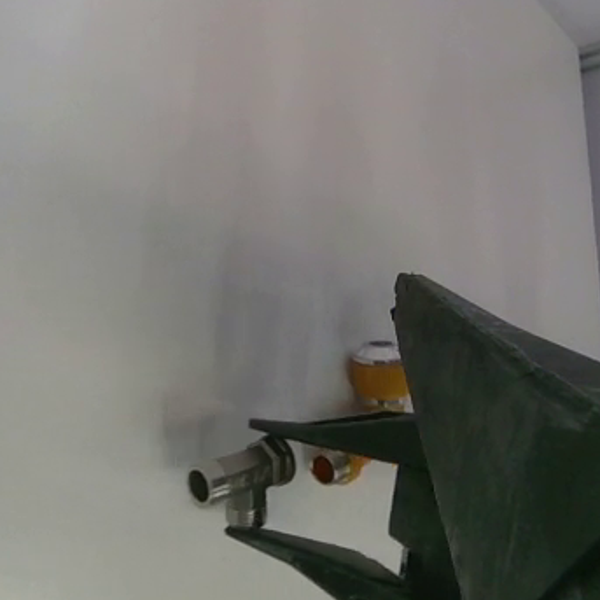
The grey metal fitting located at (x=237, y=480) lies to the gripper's right.
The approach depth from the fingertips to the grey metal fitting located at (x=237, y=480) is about 2.6 cm.
